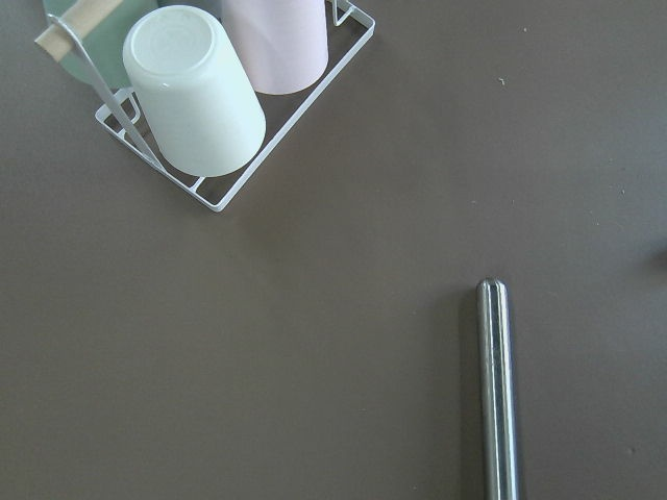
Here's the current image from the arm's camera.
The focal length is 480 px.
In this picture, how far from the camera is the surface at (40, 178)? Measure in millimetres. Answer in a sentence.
The depth of the surface at (40, 178) is 403 millimetres.
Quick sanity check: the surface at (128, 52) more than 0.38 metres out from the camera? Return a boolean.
false
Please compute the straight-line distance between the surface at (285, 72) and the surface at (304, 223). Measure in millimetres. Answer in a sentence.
In the real scene, the surface at (285, 72) and the surface at (304, 223) are separated by 129 millimetres, point to point.
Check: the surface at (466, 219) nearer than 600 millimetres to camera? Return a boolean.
true
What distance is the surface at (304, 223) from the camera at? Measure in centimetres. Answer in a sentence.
The camera sees the surface at (304, 223) at a depth of 41.0 centimetres.
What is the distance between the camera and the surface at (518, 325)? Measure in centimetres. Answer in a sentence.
From the lens, the surface at (518, 325) is about 40.3 centimetres away.
